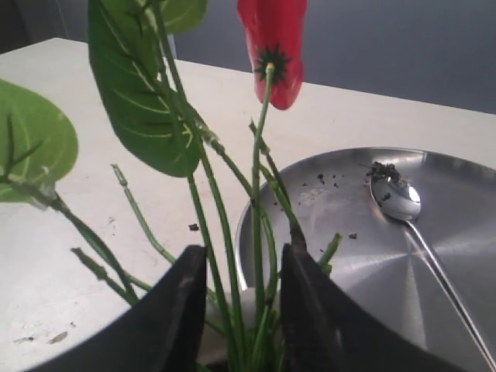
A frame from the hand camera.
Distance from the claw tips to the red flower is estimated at 15.8 centimetres.
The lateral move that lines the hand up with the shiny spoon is 13.1 centimetres to the right.
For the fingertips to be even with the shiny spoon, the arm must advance 19.6 centimetres.
